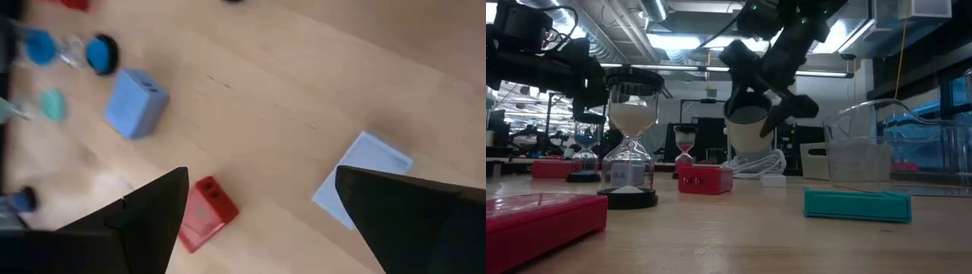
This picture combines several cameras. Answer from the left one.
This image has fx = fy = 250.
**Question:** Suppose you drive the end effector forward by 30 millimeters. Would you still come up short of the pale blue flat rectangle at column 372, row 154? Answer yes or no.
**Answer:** Yes

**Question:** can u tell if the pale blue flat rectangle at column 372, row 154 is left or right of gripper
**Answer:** Right

